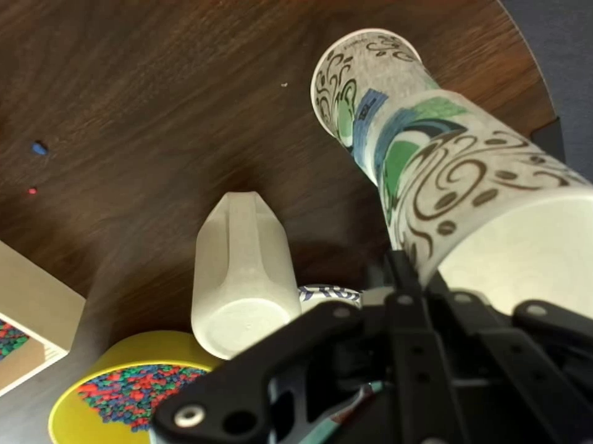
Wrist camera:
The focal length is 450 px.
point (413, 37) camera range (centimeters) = 33.0
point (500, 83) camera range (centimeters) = 36.2
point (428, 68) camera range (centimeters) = 34.6
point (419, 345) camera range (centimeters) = 9.7
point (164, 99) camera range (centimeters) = 33.0
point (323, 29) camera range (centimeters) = 31.8
